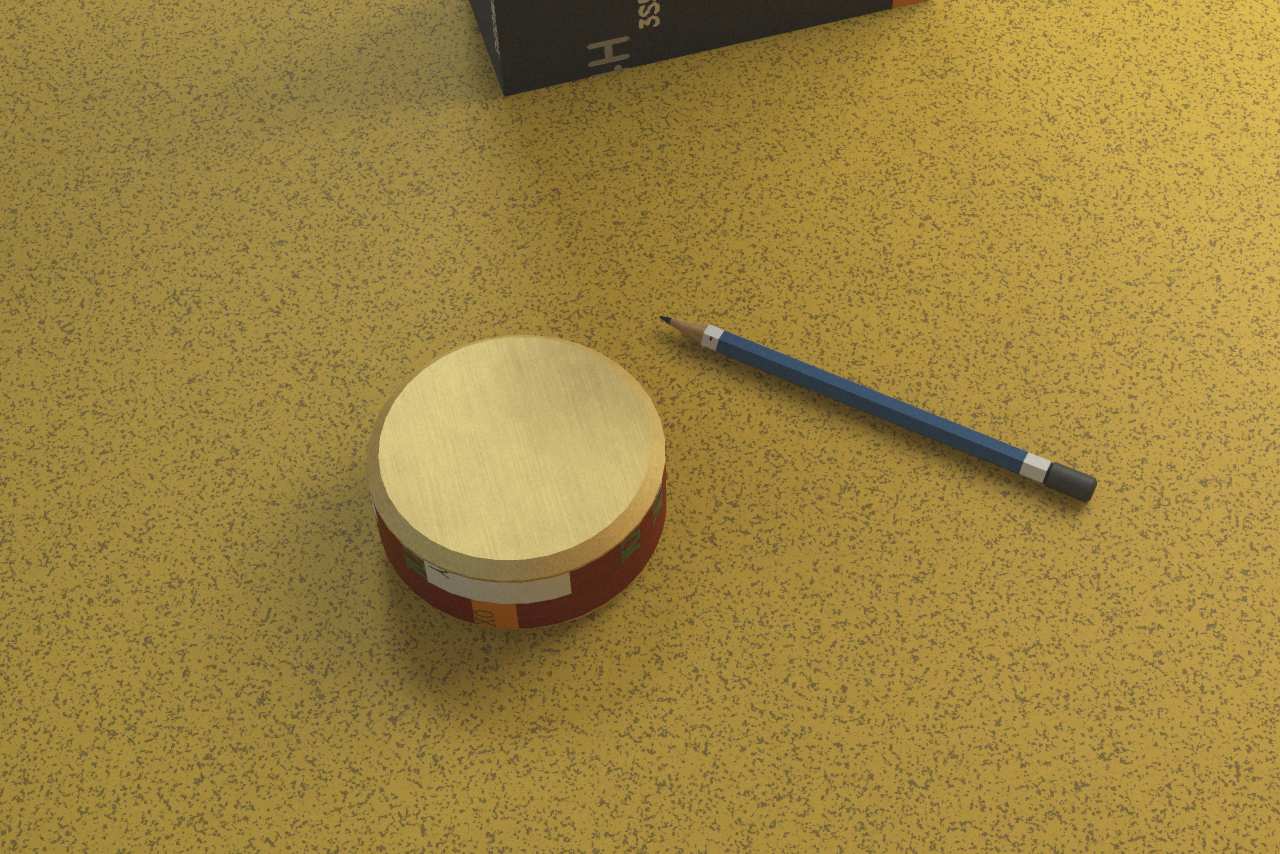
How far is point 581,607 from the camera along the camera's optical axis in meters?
0.566

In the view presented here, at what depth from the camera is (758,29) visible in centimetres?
70.6

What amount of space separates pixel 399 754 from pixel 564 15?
0.262 m

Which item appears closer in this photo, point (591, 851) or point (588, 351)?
point (591, 851)

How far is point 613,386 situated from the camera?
57.9 cm

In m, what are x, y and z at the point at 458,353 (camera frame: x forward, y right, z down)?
(0.587, -0.053, -0.021)

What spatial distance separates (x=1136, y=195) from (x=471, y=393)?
23.8 centimetres

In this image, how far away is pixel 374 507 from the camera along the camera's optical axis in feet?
1.859

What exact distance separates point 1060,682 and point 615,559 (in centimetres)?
12.8

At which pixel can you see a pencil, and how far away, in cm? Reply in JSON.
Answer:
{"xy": [891, 409], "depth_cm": 60.7}

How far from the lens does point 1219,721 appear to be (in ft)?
1.810

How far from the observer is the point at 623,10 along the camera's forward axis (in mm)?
680

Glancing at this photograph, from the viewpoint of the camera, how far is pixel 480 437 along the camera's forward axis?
570mm

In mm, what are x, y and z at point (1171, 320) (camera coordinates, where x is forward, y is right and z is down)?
(633, 167, -34)

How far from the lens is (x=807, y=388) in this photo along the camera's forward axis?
61.9 cm

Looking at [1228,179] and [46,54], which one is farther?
[46,54]

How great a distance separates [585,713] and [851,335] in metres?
0.155

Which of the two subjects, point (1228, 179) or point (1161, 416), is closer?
point (1161, 416)
